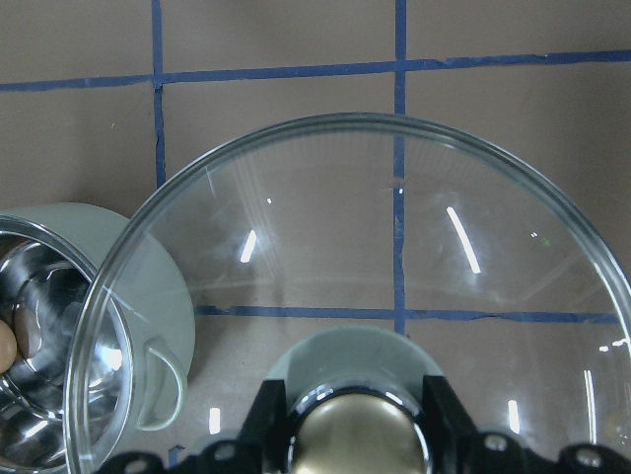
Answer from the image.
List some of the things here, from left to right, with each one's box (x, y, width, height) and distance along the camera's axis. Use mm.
1. brown egg: [0, 320, 17, 53]; 445 mm
2. metal bowl: [0, 204, 126, 268]; 444 mm
3. white pot: [0, 203, 194, 269]; 444 mm

